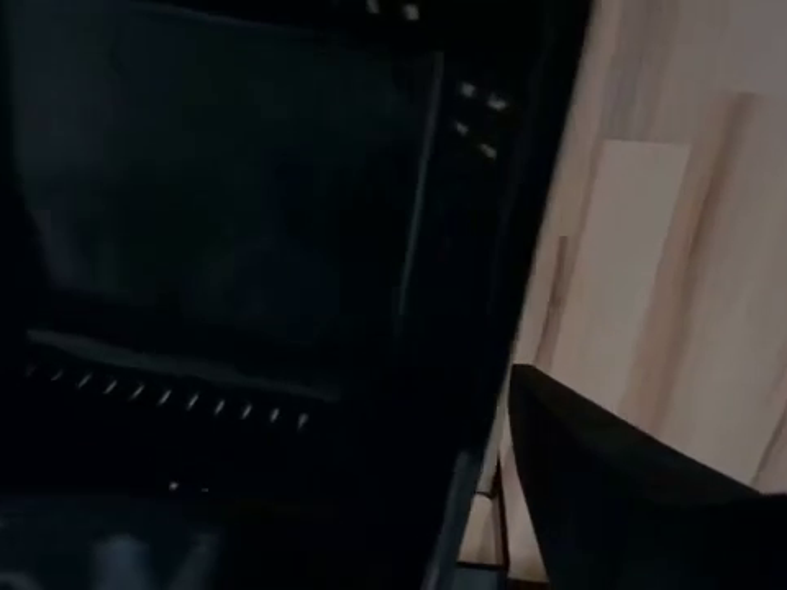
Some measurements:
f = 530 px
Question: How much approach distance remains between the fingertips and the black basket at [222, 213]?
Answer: Still 11.2 centimetres.

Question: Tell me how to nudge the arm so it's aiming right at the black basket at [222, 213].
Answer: The offset is 9.0 centimetres left and 1.6 centimetres up.

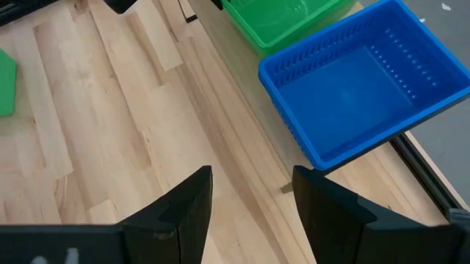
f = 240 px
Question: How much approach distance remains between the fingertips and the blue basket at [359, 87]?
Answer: Still 17.3 centimetres.

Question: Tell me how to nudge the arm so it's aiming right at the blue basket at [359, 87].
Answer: The offset is 13.1 centimetres right and 1.1 centimetres up.

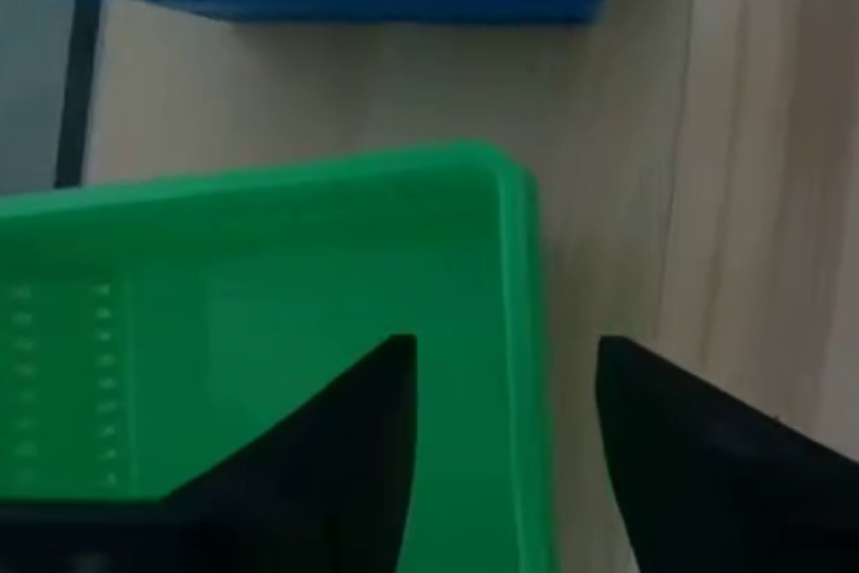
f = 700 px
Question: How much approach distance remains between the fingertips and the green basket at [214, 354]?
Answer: Still 8.6 centimetres.

